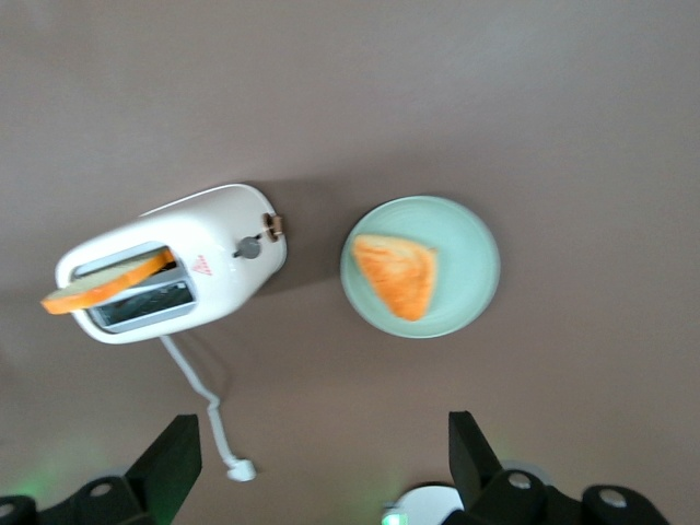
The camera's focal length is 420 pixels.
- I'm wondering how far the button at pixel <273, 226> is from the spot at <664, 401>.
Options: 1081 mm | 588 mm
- 588 mm
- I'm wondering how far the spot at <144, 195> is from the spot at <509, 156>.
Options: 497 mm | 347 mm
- 497 mm
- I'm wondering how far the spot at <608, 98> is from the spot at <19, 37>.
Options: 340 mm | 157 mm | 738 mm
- 738 mm
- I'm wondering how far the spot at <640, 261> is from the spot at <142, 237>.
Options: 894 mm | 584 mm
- 584 mm
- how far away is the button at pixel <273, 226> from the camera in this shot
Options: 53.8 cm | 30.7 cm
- 53.8 cm
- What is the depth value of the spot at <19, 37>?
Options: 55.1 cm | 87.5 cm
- 55.1 cm
